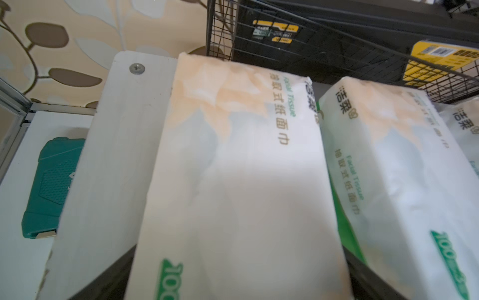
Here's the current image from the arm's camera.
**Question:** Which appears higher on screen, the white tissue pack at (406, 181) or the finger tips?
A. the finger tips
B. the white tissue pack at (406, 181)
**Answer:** B

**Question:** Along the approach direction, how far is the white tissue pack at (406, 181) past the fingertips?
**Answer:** 1.5 centimeters.

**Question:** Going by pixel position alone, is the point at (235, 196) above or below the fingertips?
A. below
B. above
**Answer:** B

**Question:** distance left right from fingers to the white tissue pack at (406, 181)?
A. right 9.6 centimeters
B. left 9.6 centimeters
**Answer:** A

